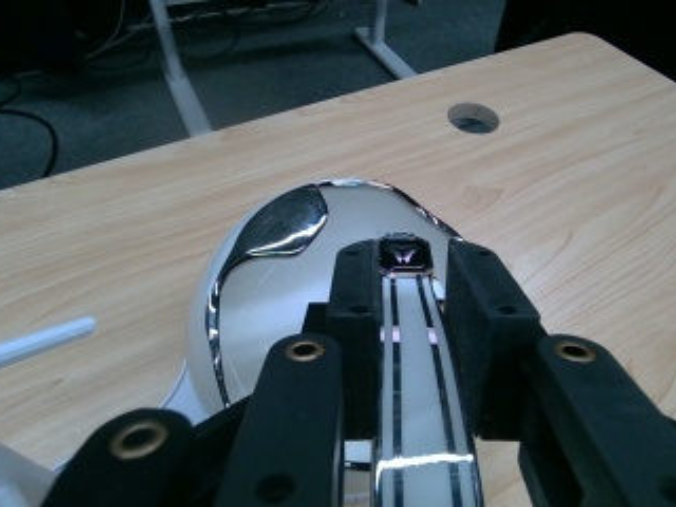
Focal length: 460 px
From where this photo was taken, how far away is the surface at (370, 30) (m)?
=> 1.706
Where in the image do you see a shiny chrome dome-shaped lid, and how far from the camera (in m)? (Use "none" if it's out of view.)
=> (284, 265), 0.175 meters
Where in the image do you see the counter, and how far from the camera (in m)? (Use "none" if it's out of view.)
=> (639, 233), 0.341 meters
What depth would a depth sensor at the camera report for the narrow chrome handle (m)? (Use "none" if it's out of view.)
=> 0.086
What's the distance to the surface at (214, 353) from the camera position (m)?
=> 0.161
